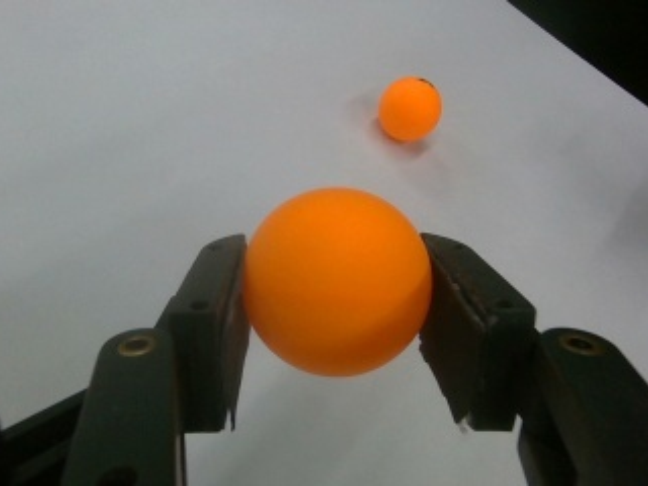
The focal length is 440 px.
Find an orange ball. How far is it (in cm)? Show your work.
Location: (410, 104)
Opposite edges: (410, 77), (410, 140)
Size in pixels = 140 - 77 = 63 px
Actual size: about 3.8 cm
Depth = focal length * actual size / size in pixels = 440 * 3.8 / 63 = 26.5 cm
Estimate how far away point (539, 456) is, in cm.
6.7
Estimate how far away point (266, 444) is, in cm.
17.5
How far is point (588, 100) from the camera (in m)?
0.411
